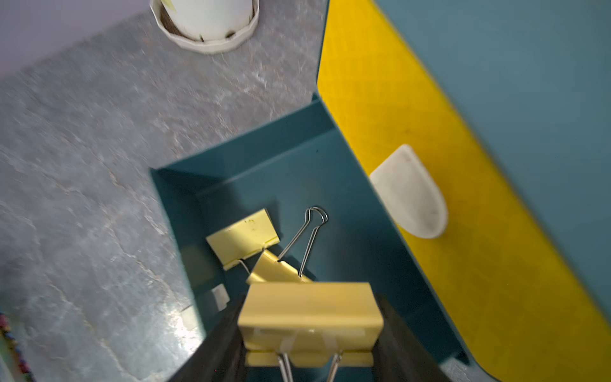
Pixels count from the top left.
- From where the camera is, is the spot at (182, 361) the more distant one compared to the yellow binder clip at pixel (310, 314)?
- Yes
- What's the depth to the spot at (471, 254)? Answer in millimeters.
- 86 mm
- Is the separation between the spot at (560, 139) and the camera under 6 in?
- Yes
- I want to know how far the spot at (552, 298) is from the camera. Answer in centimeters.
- 6.5 cm
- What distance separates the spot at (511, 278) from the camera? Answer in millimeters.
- 74 mm
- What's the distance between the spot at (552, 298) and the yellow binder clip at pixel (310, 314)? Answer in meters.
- 0.074 m
